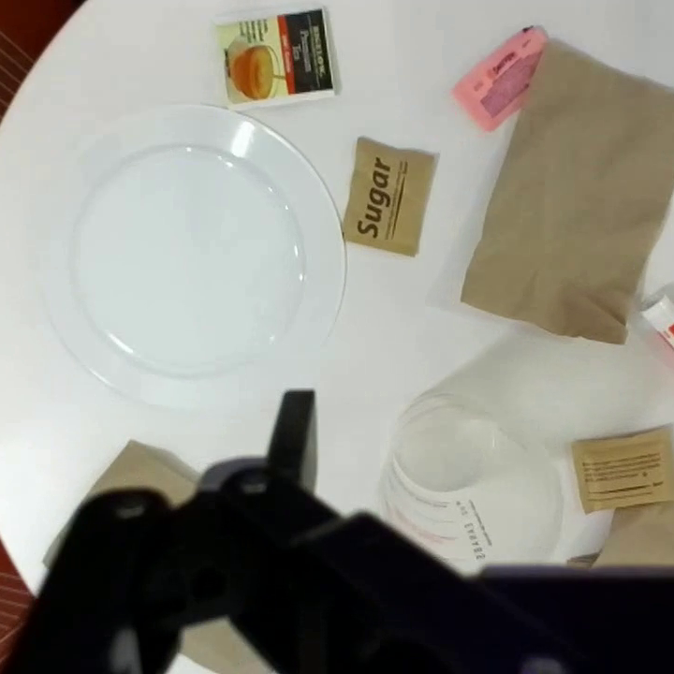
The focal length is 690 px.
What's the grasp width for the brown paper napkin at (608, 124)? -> 10.6 cm.
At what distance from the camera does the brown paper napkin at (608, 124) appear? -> 41.8 cm.
